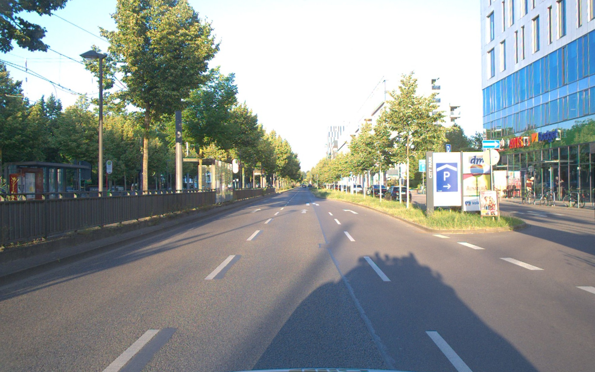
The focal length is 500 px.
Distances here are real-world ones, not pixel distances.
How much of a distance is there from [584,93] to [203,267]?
32.9 metres

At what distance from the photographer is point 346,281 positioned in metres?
8.08

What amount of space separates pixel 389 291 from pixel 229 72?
2401 cm

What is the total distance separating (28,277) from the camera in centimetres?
817

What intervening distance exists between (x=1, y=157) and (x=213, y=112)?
30754mm

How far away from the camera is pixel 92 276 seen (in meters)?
8.25

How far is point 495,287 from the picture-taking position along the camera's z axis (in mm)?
7482

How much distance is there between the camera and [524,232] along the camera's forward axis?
1553 centimetres

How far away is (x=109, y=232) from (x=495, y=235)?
36.1ft

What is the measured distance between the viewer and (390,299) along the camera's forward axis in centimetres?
684

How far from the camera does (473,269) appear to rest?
29.6 ft

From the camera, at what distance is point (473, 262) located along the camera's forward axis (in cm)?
974

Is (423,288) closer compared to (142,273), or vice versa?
(423,288)

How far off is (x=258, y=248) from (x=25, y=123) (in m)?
22.8

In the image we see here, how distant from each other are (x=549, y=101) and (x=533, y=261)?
3303 centimetres

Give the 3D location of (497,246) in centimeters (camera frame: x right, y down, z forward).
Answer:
(456, 142, 1169)

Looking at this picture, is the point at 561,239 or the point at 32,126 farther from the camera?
the point at 32,126

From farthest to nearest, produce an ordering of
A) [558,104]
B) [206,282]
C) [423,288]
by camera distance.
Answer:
[558,104]
[206,282]
[423,288]

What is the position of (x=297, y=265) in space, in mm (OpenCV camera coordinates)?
(-90, 1509, 9633)

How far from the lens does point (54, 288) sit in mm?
7330

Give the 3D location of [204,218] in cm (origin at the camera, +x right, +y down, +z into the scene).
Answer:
(-434, 151, 2231)

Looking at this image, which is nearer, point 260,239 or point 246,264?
point 246,264

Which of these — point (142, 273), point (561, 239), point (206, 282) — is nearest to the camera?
point (206, 282)
